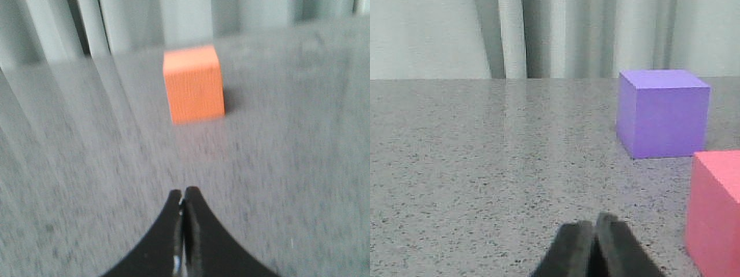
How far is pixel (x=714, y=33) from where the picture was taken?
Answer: 663 mm
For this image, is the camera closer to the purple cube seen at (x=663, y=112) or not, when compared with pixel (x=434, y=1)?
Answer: yep
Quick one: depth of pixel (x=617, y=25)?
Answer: 660 mm
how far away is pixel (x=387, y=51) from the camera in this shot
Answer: 635 mm
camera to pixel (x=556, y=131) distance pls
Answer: 472 mm
